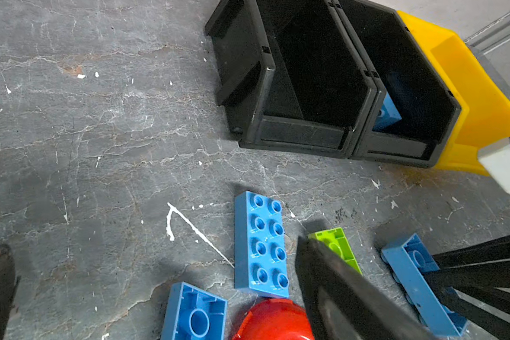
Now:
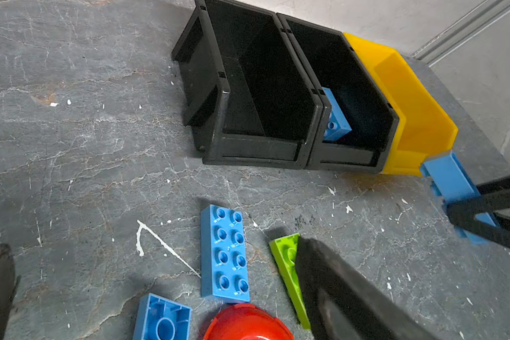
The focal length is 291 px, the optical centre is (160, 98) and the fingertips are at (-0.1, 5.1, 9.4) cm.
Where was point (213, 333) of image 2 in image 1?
[247, 328]
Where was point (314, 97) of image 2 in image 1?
[367, 80]
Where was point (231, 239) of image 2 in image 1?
[269, 230]
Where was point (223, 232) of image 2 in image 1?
[260, 221]
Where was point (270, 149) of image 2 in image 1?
[314, 135]
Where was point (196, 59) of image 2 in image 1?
[232, 34]
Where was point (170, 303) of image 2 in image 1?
[204, 293]
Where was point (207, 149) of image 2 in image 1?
[244, 131]
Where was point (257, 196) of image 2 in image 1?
[294, 185]
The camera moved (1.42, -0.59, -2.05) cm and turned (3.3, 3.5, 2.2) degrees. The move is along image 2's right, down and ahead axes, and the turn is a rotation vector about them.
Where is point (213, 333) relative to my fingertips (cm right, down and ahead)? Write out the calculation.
In image 1: (247, 328)
Lens distortion: small
With the camera's turn undone = (247, 328) rotated by (-3.3, -3.5, -2.2) degrees = (241, 349)
Shift in x = 241 - 213 = 28 px
Pixels from centre = 241 - 160 = 81 px
Depth = (focal length * move right - pixels from centre * move ahead) / shift = (291 * 1.42 - 81 * (-2.05)) / 28 = (413.22 - (-166.05)) / 28 = 579.27 / 28 = 20.7 cm
Right of the camera ≈ 3.8 cm
Down from the camera ≈ 15.7 cm
From the fingertips = (right, down, depth) - fingertips = (3.8, 15.7, 20.7) - (-0.1, 5.1, 9.4) = (3.9, 10.6, 11.3) cm
Would the fingertips close on that exact spot? no
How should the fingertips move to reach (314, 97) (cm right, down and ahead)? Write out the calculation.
In image 1: (367, 80)
Lens distortion: small
With the camera's turn undone = (367, 80) rotated by (-3.3, -3.5, -2.2) degrees = (340, 90)
Shift in x = 340 - 314 = 26 px
Pixels from centre = 340 - 160 = 180 px
Depth = (focal length * move right - pixels from centre * move ahead) / shift = (291 * 1.42 - 180 * (-2.05)) / 26 = (413.22 - (-369)) / 26 = 782.22 / 26 = 30.1 cm
Right of the camera = (x - centre x) * depth / focal length = (314 - 160) * 30.1 / 291 = 15.9 cm
Down from the camera = (y - centre y) * depth / focal length = (97 - 98) * 30.1 / 291 = -0.1 cm
From the fingertips = (right, down, depth) - fingertips = (15.9, -0.1, 30.1) - (-0.1, 5.1, 9.4) = (16.0, -5.2, 20.7) cm
Would the fingertips close on that exact spot? no
